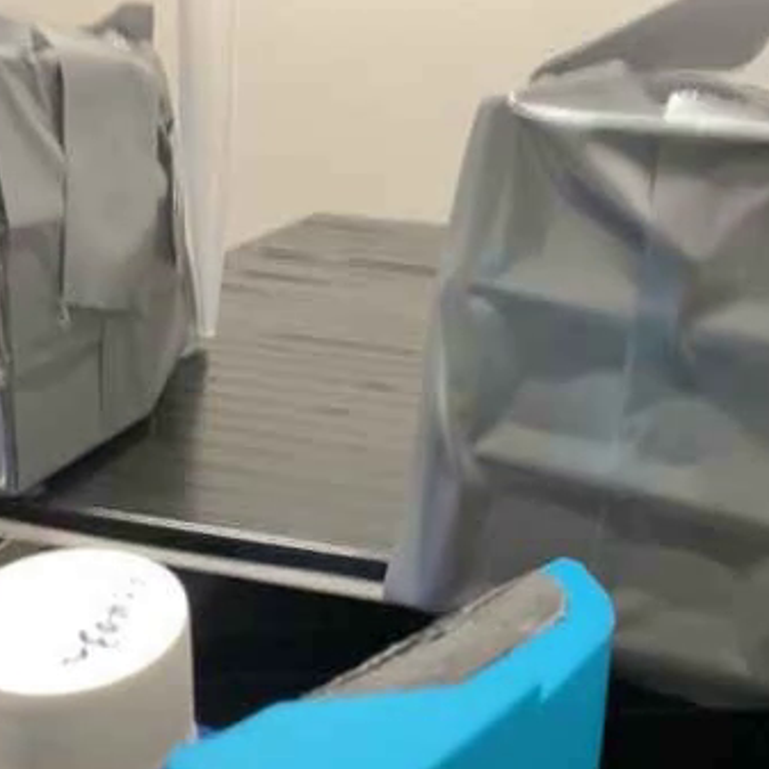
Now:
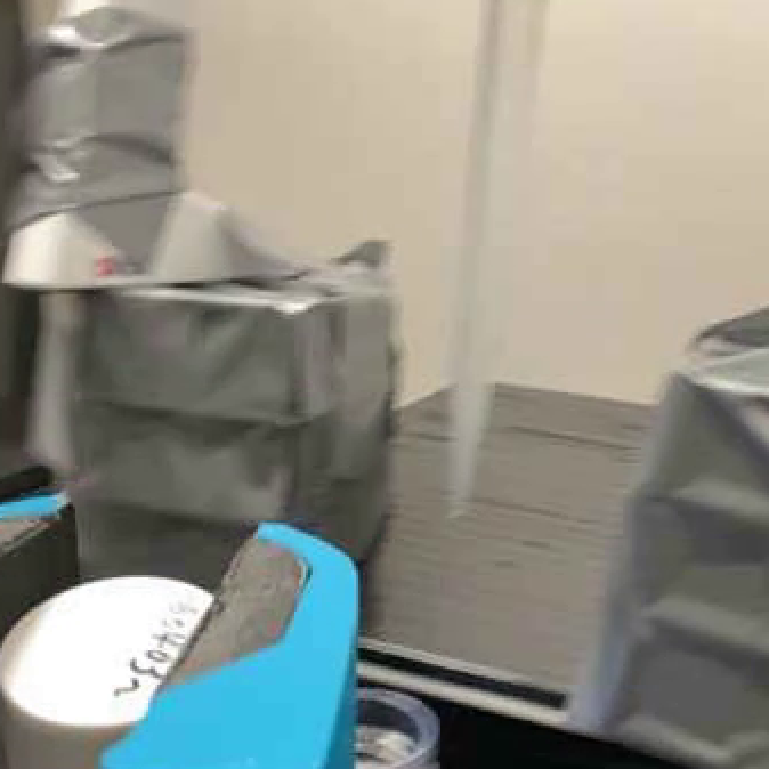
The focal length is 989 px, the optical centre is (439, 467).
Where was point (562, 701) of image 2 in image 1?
[383, 571]
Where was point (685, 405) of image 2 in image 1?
[506, 147]
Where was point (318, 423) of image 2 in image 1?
[44, 231]
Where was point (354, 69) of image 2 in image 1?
out of view
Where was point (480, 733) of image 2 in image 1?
[296, 618]
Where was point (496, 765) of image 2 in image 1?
[319, 654]
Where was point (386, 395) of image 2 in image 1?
[163, 203]
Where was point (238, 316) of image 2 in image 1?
out of view
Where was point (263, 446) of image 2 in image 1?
out of view
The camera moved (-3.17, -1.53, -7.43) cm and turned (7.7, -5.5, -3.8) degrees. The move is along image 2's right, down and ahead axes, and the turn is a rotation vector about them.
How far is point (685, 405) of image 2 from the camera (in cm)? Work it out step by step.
Match in image 1: (506, 147)
Lens distortion: small
Without the rotation = (506, 147) rotated by (-7.7, 5.5, 3.8) degrees = (615, 294)
Disparity in y = 294 − 405 = -111 px
Pixels from centre = 294 − 467 = -173 px
Depth = (focal length × move down − pixels from centre × move ahead) / disparity = (989 × (-1.53) − (-173) × (-7.43)) / (-111) = (-1513.17 − 1285.39) / (-111) = -2798.56 / (-111) = 25.2 cm
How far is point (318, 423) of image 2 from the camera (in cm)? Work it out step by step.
Match in image 1: (44, 231)
Lens distortion: small
Without the rotation = (44, 231) rotated by (-7.7, 5.5, 3.8) degrees = (169, 352)
Disparity in x = 169 − 318 = -149 px
Pixels from centre = 169 − 439 = -270 px
Depth = (focal length × move right − pixels from centre × move ahead) / disparity = (989 × (-3.17) − (-270) × (-7.43)) / (-149) = (-3135.13 − 2006.1) / (-149) = -5141.23 / (-149) = 34.5 cm
